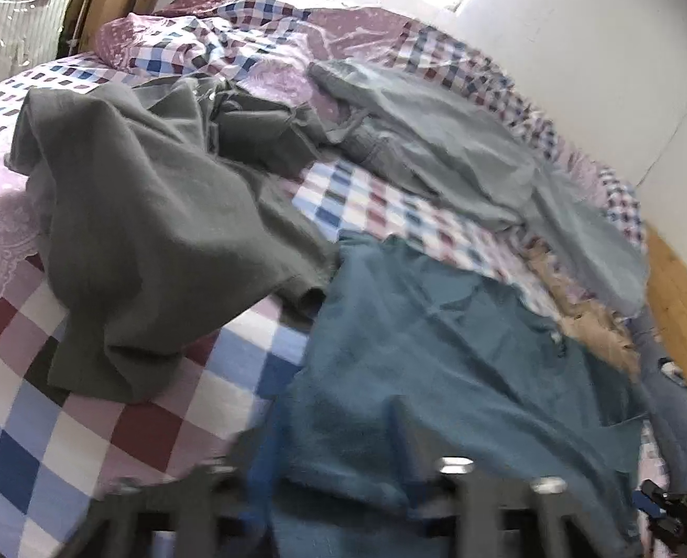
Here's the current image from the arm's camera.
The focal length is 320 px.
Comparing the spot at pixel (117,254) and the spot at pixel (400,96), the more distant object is the spot at pixel (400,96).
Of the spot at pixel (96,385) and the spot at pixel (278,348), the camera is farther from the spot at pixel (278,348).
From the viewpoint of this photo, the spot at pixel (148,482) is 3.3 inches away.
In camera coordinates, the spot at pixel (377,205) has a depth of 14.8 inches.
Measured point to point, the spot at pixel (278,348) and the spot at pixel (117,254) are 3.6 inches apart.
